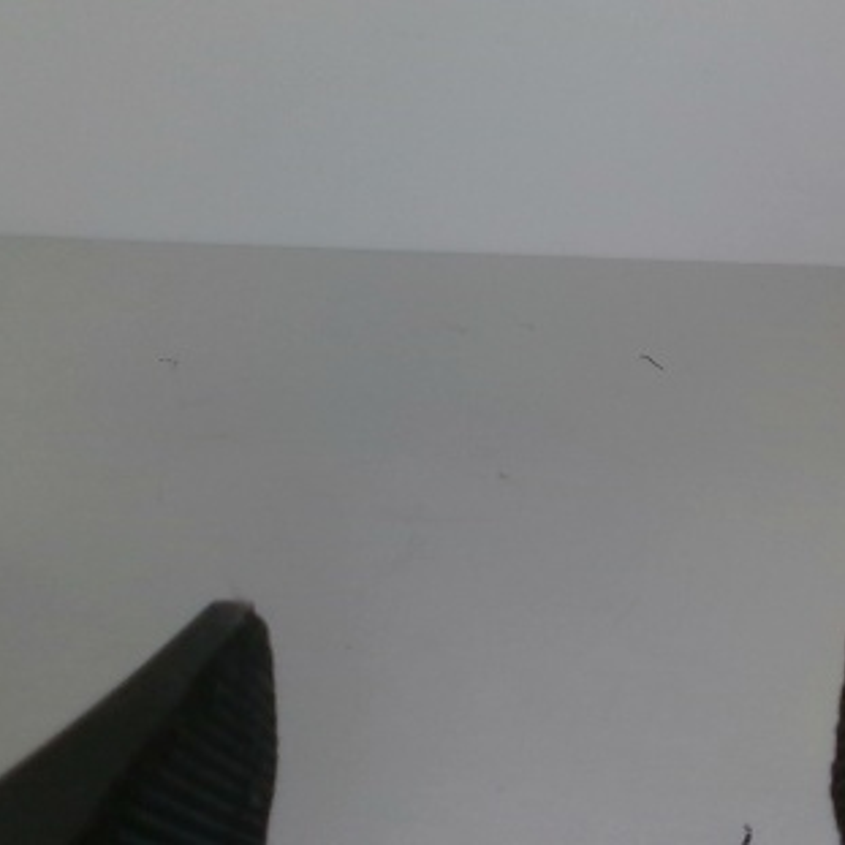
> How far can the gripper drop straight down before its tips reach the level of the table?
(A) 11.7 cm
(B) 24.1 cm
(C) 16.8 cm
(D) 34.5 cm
(C) 16.8 cm
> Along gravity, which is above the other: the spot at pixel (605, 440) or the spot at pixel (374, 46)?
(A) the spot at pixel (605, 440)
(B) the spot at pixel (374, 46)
(B) the spot at pixel (374, 46)
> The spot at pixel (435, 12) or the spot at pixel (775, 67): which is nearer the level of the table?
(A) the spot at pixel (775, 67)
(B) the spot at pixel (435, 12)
(A) the spot at pixel (775, 67)
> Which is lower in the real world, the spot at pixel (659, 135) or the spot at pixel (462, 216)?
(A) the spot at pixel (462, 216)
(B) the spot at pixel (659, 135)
(A) the spot at pixel (462, 216)
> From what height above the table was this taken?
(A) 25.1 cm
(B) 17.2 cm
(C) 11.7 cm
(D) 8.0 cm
(A) 25.1 cm
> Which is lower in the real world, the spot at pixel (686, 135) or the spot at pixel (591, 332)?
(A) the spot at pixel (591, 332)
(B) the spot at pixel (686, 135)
(A) the spot at pixel (591, 332)
